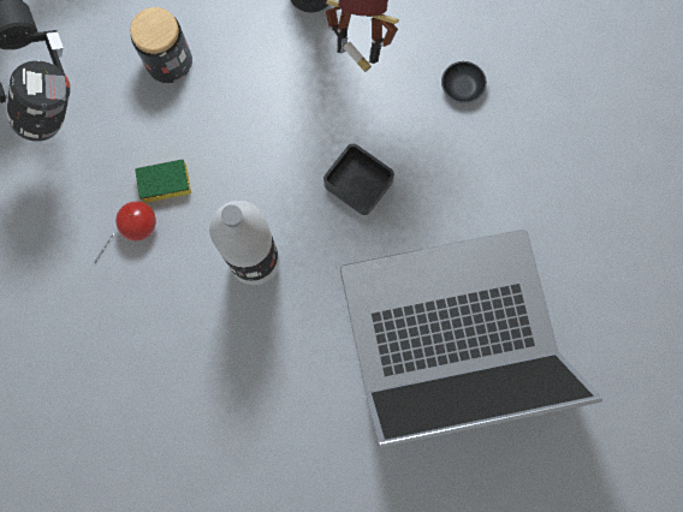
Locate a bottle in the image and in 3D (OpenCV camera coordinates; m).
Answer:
[244,242], at (-0.143, -0.020, 1.326)

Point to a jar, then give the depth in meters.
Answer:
(37, 100), 1.357 meters

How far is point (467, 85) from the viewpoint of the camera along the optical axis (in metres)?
1.646

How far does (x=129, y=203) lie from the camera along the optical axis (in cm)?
155.4

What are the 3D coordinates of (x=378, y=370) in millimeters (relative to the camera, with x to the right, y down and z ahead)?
(63, 195, 1528)

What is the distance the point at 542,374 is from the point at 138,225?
722 mm

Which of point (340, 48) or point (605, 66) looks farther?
point (605, 66)

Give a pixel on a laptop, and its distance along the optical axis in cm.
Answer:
(457, 339), 153.7 cm

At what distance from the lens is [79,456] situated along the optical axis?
151.5 cm

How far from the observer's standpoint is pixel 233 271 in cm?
149.1

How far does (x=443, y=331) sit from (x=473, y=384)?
0.117 metres

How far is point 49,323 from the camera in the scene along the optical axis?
5.133 feet

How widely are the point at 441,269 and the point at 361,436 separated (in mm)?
319

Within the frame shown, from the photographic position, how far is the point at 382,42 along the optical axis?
130.5 centimetres

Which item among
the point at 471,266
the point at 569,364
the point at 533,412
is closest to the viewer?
the point at 533,412

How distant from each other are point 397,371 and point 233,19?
0.725m

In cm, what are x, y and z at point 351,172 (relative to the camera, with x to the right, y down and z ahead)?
(1.8, -15.0, 161.4)

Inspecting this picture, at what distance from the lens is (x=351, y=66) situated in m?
1.661

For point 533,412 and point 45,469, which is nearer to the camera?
point 533,412

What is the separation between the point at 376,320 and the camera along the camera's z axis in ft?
5.070
